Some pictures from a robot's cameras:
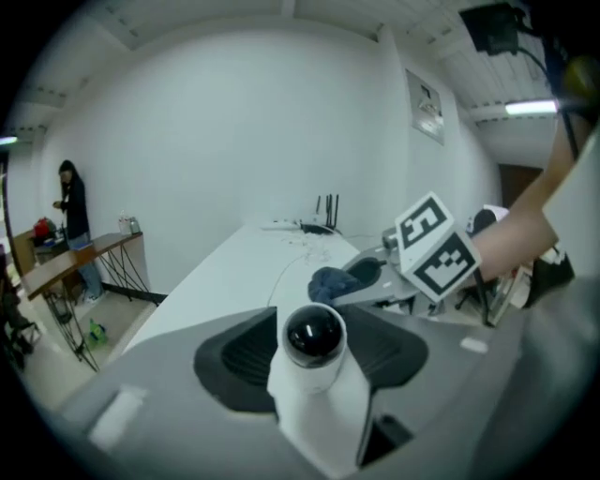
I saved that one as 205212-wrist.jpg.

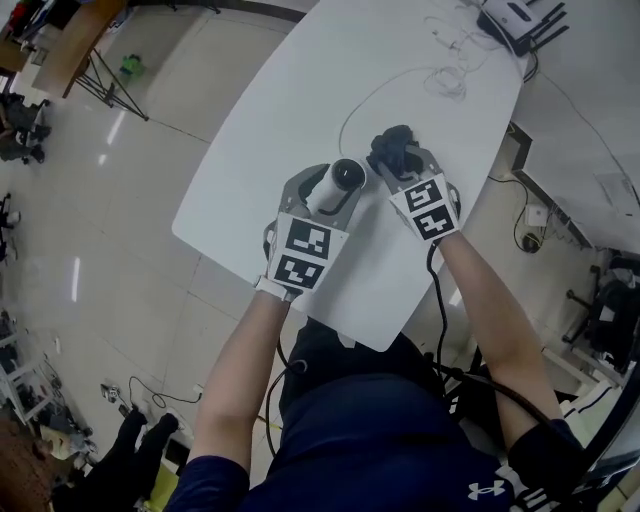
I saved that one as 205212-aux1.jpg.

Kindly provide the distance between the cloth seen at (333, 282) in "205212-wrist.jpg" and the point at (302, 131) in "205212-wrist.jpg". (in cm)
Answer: About 97.0 cm, straight-line.
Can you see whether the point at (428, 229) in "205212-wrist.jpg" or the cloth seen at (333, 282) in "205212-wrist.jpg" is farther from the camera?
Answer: The farther one is the cloth seen at (333, 282) in "205212-wrist.jpg".
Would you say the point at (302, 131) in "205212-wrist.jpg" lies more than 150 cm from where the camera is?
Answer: No
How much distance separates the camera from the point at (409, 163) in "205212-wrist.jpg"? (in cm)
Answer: The depth is 78.1 cm.
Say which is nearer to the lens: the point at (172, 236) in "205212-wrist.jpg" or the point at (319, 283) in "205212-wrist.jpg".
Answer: The point at (319, 283) in "205212-wrist.jpg" is nearer the lens.
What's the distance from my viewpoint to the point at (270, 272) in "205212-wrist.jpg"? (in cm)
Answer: I'd say 39.4 cm.
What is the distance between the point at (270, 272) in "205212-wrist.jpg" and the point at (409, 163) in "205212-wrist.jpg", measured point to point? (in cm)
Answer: Around 109.8 cm, point to point.
